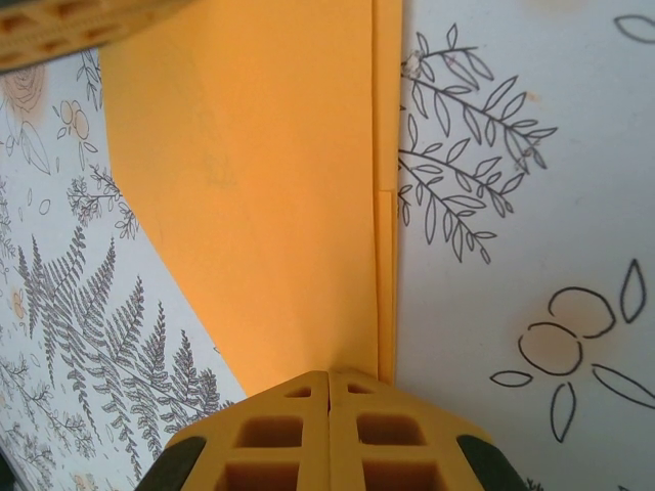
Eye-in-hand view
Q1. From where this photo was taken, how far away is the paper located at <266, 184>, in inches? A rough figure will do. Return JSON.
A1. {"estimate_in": 4}

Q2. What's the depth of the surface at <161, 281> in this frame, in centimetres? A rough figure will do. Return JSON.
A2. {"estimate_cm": 13}

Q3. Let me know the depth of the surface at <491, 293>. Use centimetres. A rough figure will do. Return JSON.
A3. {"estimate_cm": 7}

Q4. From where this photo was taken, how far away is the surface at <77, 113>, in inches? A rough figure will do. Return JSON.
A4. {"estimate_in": 5}

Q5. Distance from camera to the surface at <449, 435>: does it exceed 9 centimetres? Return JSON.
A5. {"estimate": false}

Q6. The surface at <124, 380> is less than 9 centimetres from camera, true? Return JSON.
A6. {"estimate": false}

